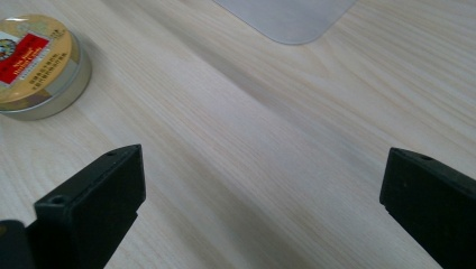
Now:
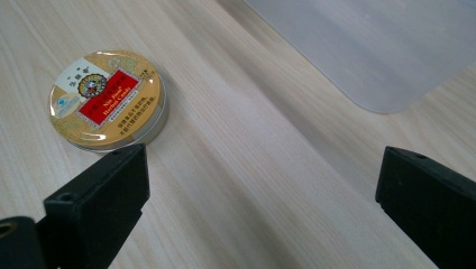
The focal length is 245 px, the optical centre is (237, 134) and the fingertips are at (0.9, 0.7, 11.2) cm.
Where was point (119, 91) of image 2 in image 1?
[30, 52]
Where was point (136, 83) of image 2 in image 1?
[47, 42]
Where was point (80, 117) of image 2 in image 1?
out of view
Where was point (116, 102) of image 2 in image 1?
[26, 62]
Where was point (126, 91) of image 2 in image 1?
[37, 50]
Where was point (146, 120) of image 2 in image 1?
[59, 74]
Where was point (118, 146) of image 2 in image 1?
[33, 103]
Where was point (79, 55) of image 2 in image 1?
out of view
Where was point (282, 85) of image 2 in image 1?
[201, 34]
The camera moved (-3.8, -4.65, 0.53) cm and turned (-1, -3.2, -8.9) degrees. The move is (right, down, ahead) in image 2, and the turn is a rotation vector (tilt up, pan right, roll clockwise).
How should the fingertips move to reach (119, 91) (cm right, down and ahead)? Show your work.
Match in image 1: (30, 52)
Lens distortion: small
Without the rotation = (30, 52) rotated by (1, 3.2, 8.9) degrees = (66, 22)
Parallax in y = 22 − 91 = -69 px
Pixels from centre = 22 − 134 = -112 px
Depth = (focal length × move down − pixels from centre × move ahead) ÷ parallax = (245 × (-4.65) − (-112) × 0.53) ÷ (-69) = (-1139.25 − (-59.36)) ÷ (-69) = -1079.89 ÷ (-69) = 15.7 cm
Right of the camera = (x − centre x) × depth ÷ focal length = (119 − 237) × 15.7 ÷ 245 = -7.6 cm
Down from the camera = (y − centre y) × depth ÷ focal length = (91 − 134) × 15.7 ÷ 245 = -2.8 cm
From the fingertips = (right, down, depth) − fingertips = (-7.6, -2.8, 15.7) − (0.9, 0.7, 11.2) = (-8.5, -3.5, 4.5) cm
Between the fingers? no
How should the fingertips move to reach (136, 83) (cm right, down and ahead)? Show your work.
Match in image 1: (47, 42)
Lens distortion: small
Without the rotation = (47, 42) rotated by (1, 3.2, 8.9) degrees = (83, 14)
Parallax in y = 14 − 83 = -69 px
Pixels from centre = 14 − 134 = -120 px
Depth = (focal length × move down − pixels from centre × move ahead) ÷ parallax = (245 × (-4.65) − (-120) × 0.53) ÷ (-69) = (-1139.25 − (-63.6)) ÷ (-69) = -1075.65 ÷ (-69) = 15.6 cm
Right of the camera = (x − centre x) × depth ÷ focal length = (136 − 237) × 15.6 ÷ 245 = -6.4 cm
Down from the camera = (y − centre y) × depth ÷ focal length = (83 − 134) × 15.6 ÷ 245 = -3.2 cm
From the fingertips = (right, down, depth) − fingertips = (-6.4, -3.2, 15.6) − (0.9, 0.7, 11.2) = (-7.3, -3.9, 4.4) cm
Between the fingers? no
